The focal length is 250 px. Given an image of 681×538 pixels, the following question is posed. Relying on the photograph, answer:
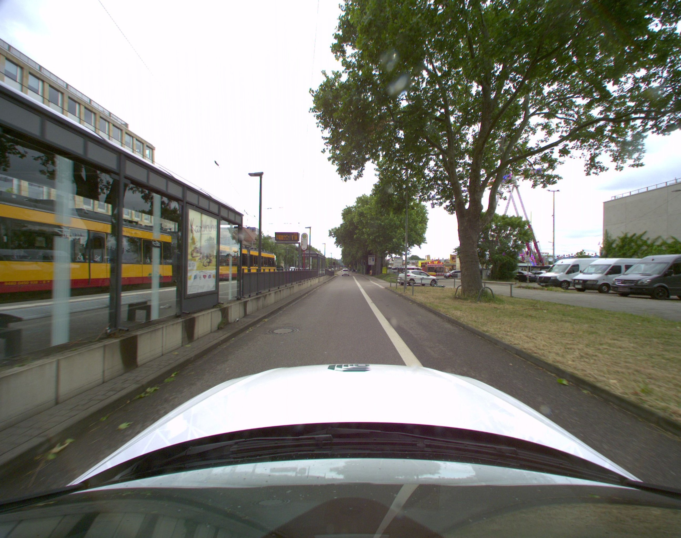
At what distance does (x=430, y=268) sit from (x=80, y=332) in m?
69.2

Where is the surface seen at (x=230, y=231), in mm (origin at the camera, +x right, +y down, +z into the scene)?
(-3162, -980, 7019)

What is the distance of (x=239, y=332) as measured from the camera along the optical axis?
6077 mm

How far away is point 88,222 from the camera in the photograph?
1089 centimetres

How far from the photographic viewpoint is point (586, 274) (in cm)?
1808

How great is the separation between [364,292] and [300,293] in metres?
4.17

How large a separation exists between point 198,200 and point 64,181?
2.60 metres

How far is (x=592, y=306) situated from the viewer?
10.0 m

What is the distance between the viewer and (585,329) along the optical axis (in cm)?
573

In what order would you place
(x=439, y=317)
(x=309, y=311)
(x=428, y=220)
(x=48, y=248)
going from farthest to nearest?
(x=428, y=220) > (x=48, y=248) > (x=309, y=311) > (x=439, y=317)

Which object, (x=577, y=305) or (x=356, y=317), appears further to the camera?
(x=577, y=305)

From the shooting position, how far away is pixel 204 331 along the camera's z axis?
5543mm

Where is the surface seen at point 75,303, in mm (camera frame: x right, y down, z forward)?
(-3284, 432, 3097)

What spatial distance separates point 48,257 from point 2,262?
13.8 feet

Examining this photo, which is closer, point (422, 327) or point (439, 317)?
point (422, 327)

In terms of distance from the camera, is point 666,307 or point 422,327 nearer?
point 422,327

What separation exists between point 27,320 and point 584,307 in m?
13.6

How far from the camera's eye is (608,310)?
8653 millimetres

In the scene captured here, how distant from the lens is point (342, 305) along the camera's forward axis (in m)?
10.8

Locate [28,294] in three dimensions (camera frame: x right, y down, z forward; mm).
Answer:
(-11234, 960, 9031)

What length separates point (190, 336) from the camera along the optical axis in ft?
16.2

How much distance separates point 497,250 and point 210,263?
38.8m

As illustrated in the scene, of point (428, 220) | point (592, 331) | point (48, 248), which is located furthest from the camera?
point (428, 220)
